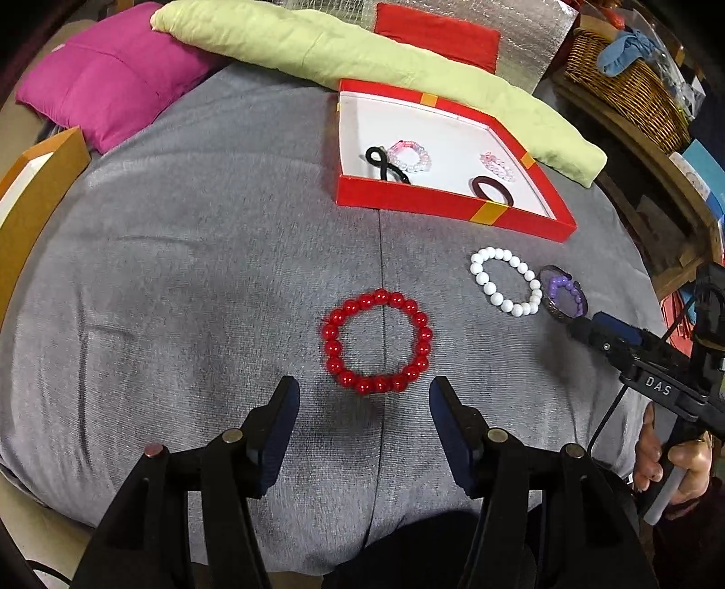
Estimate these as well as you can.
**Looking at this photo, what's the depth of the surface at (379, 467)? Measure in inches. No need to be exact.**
5 in

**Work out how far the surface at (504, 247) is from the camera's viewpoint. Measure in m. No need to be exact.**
0.22 m

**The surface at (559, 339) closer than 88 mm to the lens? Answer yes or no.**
no

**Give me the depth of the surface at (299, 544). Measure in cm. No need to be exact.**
11 cm

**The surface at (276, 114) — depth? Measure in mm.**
256 mm

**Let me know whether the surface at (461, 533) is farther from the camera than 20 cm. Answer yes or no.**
no

